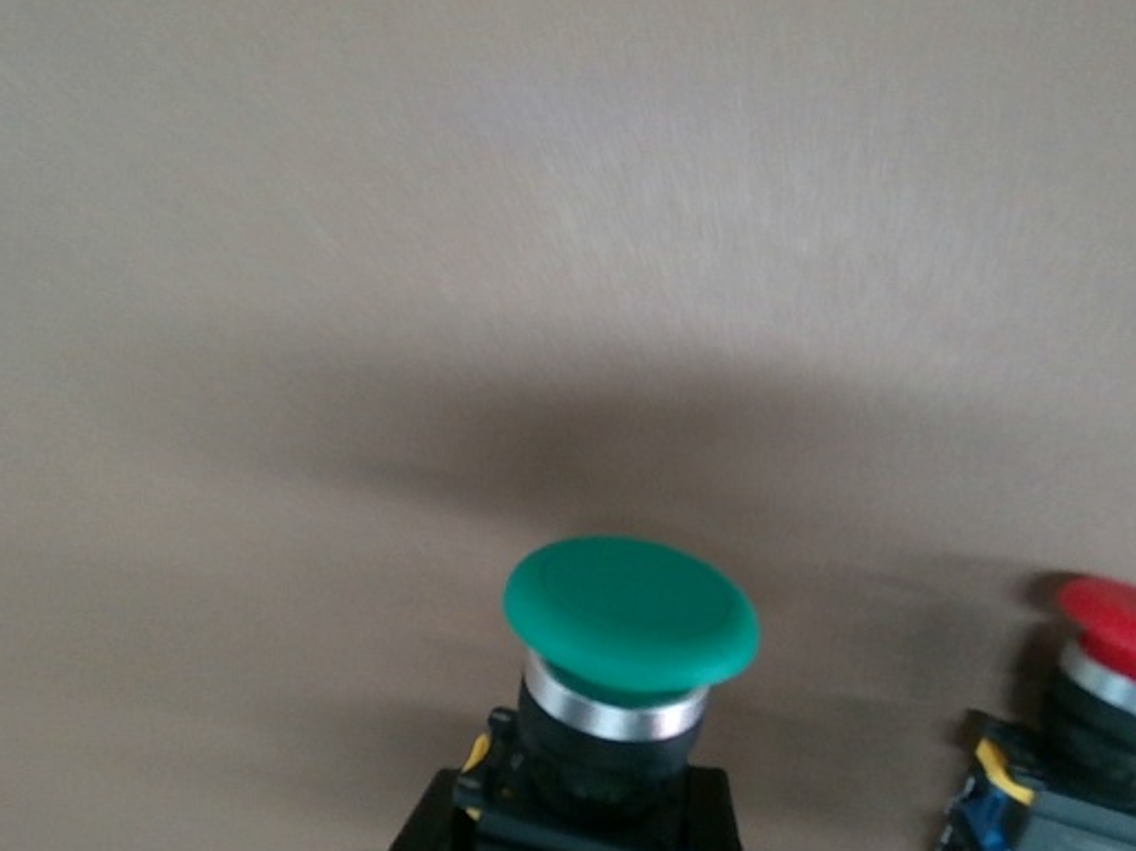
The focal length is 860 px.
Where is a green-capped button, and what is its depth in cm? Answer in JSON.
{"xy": [637, 617], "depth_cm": 13.2}
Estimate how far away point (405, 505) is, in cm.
19.2
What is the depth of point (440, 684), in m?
0.20
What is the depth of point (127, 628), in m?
0.20
